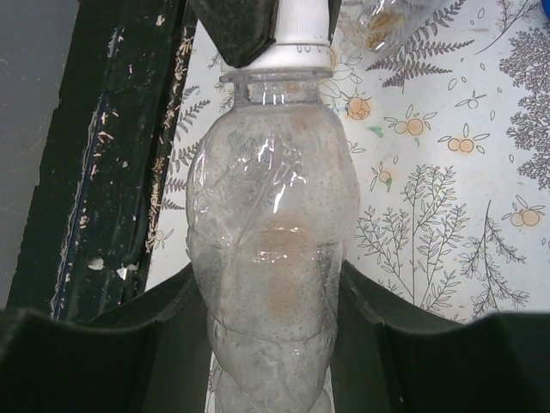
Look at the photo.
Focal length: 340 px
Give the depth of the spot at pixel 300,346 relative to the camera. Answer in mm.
90
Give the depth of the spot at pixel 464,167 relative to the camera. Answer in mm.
230
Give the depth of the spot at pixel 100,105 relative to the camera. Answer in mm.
326
